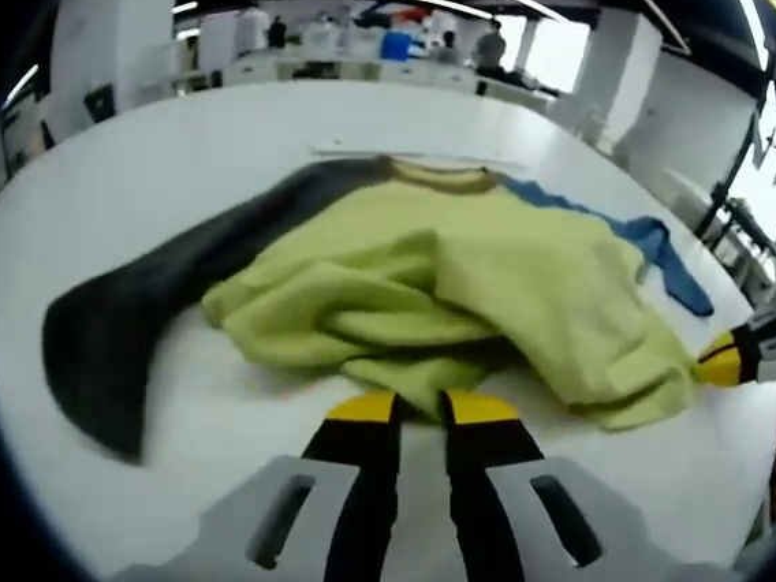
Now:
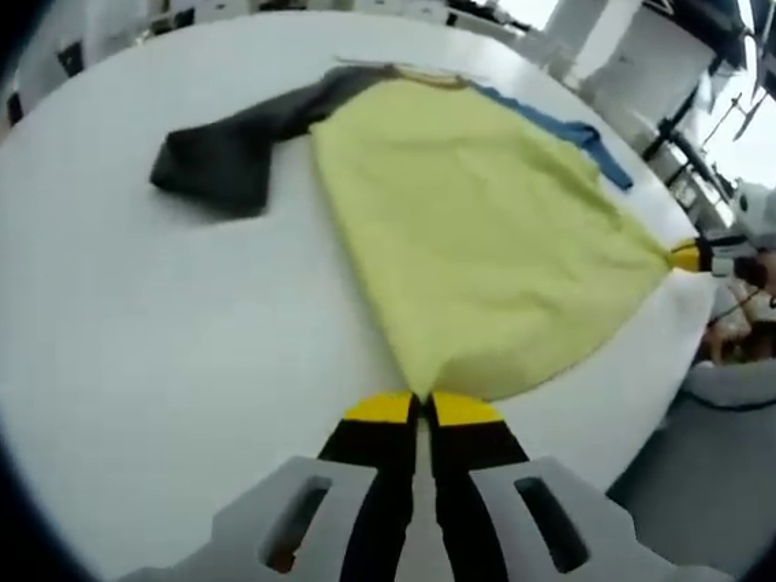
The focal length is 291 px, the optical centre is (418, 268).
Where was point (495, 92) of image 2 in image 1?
[536, 189]
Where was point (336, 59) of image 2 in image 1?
[314, 152]
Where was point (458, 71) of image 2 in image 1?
[486, 159]
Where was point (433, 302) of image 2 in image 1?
out of view
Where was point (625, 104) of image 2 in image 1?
[660, 164]
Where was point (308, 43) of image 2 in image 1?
[292, 124]
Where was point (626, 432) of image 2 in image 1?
out of view
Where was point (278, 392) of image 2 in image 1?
out of view
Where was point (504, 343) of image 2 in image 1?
out of view
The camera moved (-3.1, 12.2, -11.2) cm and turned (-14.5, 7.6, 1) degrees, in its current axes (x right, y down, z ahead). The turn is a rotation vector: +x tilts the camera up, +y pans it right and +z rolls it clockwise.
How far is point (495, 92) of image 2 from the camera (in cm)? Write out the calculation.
In image 1: (536, 189)
Lens distortion: too large to triangulate
Estimated depth ≈ 40.7 cm
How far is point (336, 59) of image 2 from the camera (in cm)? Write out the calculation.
In image 1: (314, 152)
Lens distortion: too large to triangulate
Estimated depth ≈ 34.6 cm
